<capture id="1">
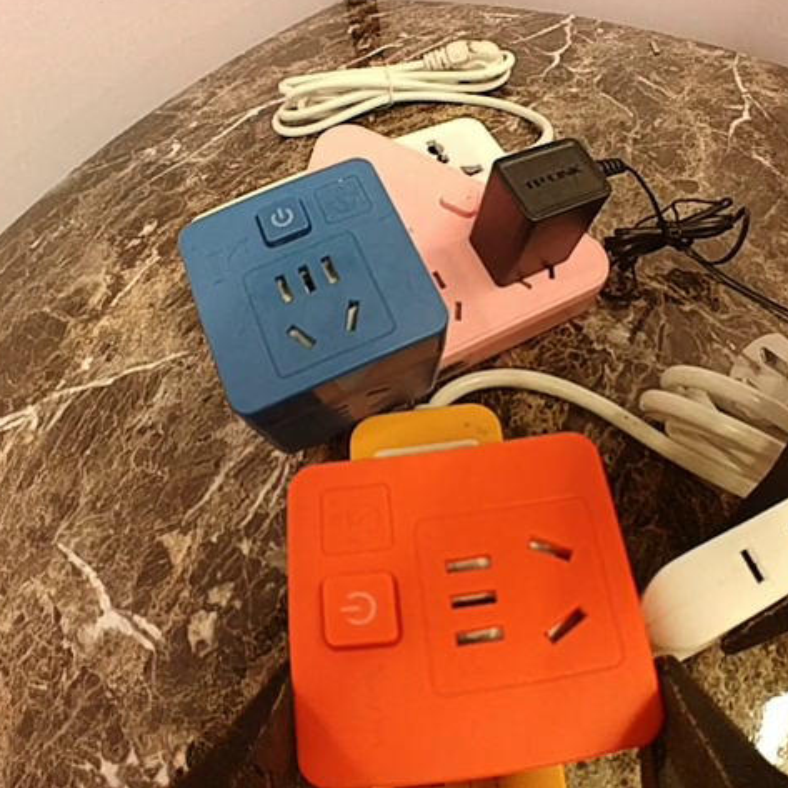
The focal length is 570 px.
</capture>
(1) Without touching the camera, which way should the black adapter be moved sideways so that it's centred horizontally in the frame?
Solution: left
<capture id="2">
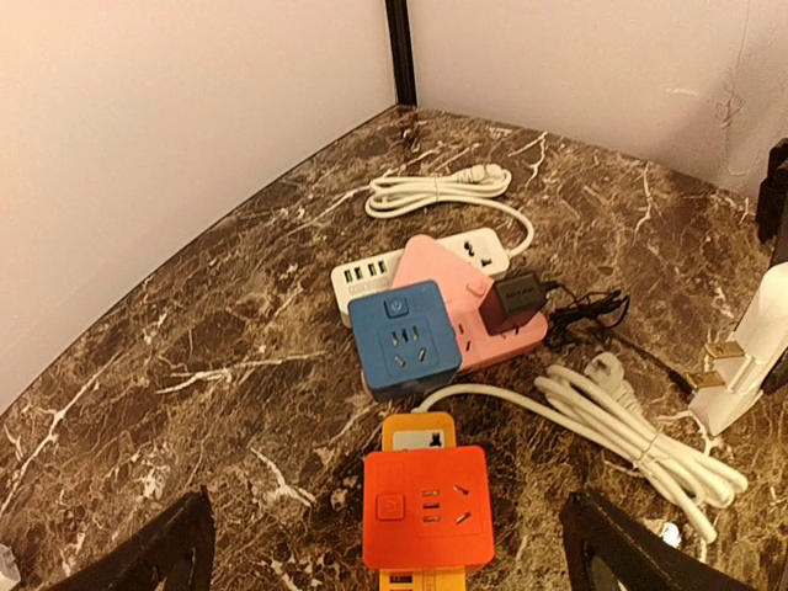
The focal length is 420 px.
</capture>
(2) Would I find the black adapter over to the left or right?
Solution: right
